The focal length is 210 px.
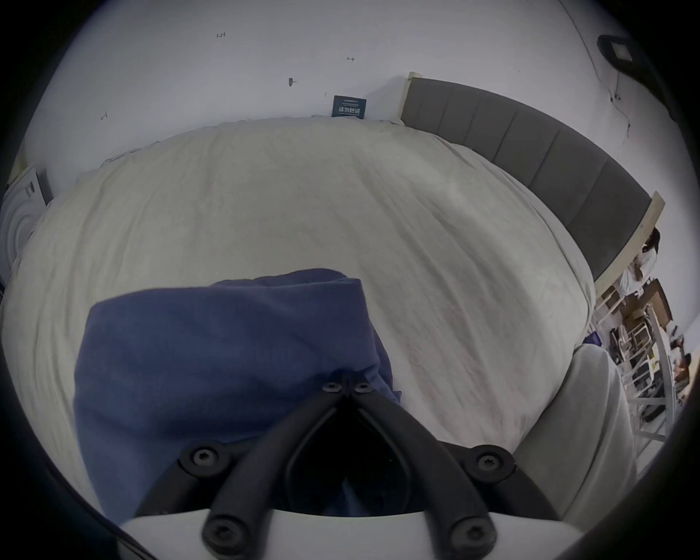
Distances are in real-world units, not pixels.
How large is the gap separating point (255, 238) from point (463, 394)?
0.740ft

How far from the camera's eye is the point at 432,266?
0.203m

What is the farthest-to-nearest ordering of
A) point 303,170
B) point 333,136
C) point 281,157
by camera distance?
1. point 333,136
2. point 281,157
3. point 303,170

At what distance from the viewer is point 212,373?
0.096m

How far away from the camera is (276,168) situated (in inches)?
10.87

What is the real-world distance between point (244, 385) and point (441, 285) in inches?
7.22

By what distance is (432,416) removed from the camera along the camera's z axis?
0.117 meters

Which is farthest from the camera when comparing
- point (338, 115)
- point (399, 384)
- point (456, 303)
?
point (338, 115)

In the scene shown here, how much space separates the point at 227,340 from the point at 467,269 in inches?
9.23

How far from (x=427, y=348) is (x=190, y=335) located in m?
0.165

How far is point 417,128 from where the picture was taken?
75.7cm

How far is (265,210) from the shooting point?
0.211 meters

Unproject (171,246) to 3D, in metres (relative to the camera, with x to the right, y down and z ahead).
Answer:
(-0.180, -0.035, 0.157)

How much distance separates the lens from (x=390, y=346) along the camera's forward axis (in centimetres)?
14.5

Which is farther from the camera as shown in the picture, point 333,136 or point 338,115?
point 338,115

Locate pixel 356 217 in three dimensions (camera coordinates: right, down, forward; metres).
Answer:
(0.007, -0.072, 0.229)

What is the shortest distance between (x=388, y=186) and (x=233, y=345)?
29.0 centimetres

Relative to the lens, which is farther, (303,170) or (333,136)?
(333,136)

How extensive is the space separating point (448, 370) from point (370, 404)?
96 mm

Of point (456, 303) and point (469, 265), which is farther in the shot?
point (469, 265)

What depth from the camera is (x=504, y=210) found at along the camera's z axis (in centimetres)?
34.9

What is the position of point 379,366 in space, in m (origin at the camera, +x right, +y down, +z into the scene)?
(0.020, 0.057, 0.130)

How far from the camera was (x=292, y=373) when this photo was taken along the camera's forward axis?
10.9 cm
